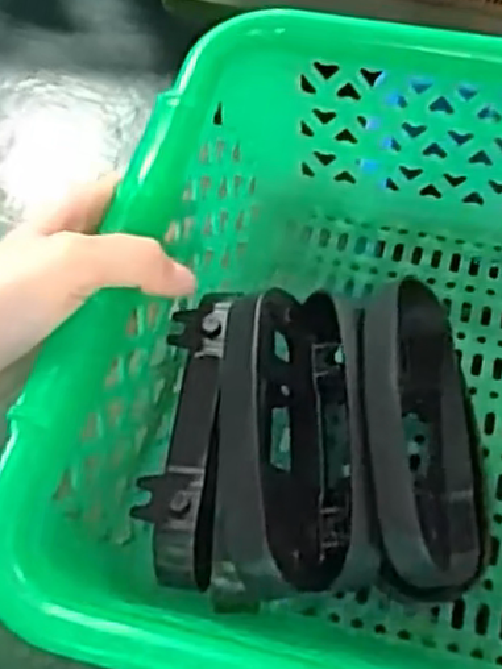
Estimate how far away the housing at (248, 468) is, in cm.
33.1
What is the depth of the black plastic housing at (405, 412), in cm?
34.3
